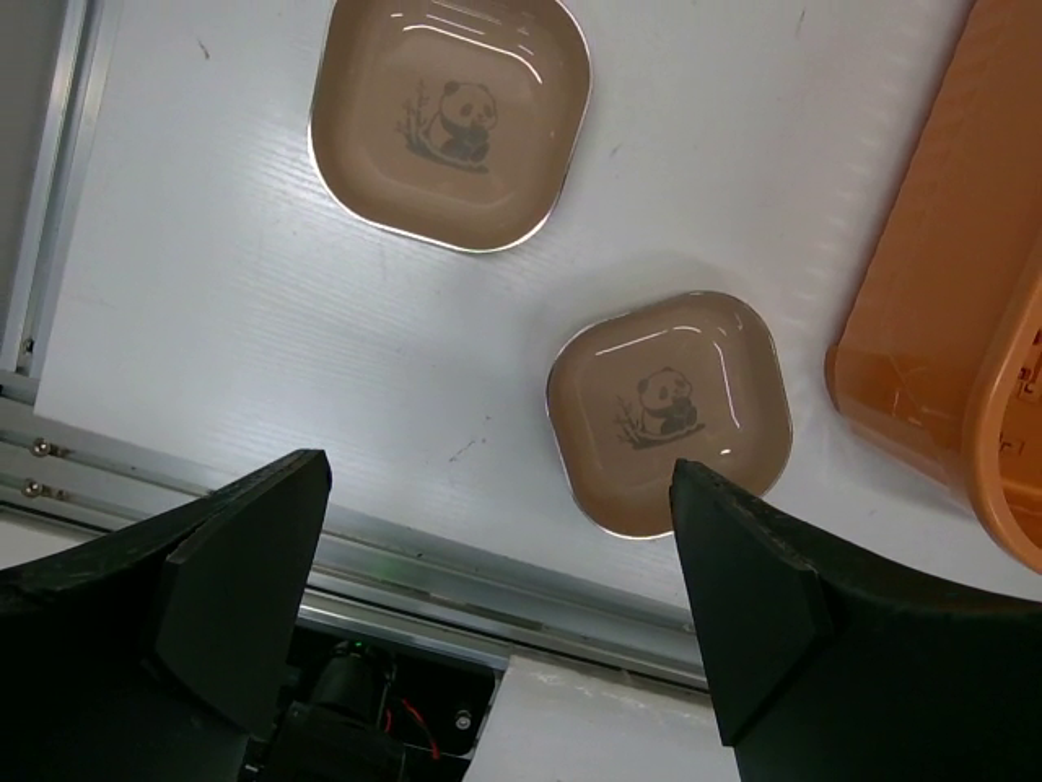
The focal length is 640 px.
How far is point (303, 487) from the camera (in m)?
0.14
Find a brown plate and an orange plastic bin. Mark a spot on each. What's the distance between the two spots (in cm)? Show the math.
Brown plate: at (450, 101), depth ≈ 37.2 cm
Orange plastic bin: at (935, 362), depth ≈ 30.4 cm
Gap in the image plane ≈ 28.6 cm
Depth gap = 37.2 − 30.4 = 6.8 cm
Straight-line distance = √(gap in the image plane² + depth gap²) = √(28.6² + 6.8²) = 29.4 cm
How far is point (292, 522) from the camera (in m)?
0.13
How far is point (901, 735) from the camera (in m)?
0.06
